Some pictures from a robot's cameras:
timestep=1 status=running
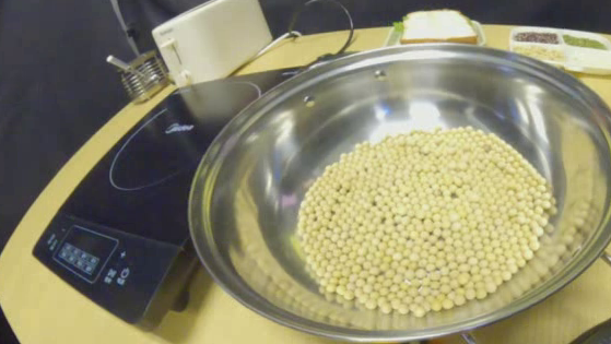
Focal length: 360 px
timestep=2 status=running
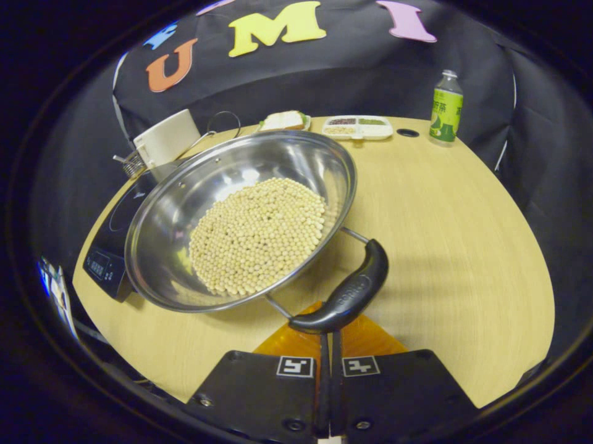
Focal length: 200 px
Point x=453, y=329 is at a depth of 10.9 cm.
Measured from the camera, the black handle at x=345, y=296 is 9.9 cm away.
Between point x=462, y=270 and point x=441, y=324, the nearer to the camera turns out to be point x=441, y=324.
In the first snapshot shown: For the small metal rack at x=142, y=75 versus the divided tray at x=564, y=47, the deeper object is the small metal rack.
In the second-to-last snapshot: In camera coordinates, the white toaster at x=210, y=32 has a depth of 55.8 cm.
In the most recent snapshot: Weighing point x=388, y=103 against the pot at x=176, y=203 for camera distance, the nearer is the pot at x=176, y=203.
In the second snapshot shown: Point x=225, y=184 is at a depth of 30.0 cm.
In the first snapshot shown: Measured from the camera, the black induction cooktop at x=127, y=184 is 33.7 cm away.
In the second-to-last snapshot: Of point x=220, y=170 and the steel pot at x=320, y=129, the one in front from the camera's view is point x=220, y=170.
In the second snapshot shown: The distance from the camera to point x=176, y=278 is 19.4 cm.
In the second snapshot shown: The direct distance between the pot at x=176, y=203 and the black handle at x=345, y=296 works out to 28.9 cm.
